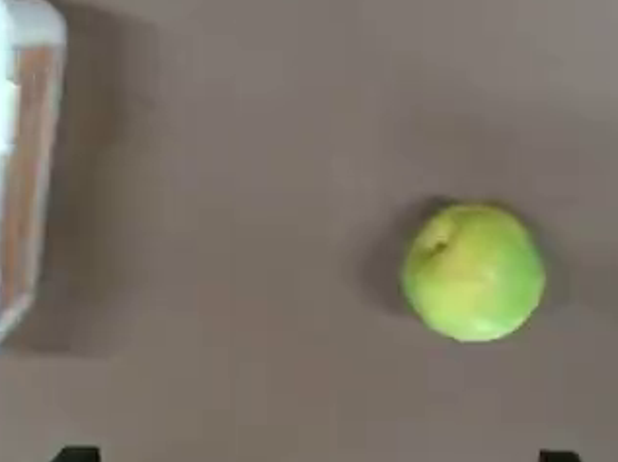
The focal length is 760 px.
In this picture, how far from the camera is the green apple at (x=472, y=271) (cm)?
About 42.9 cm.
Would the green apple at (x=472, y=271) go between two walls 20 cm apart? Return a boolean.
True
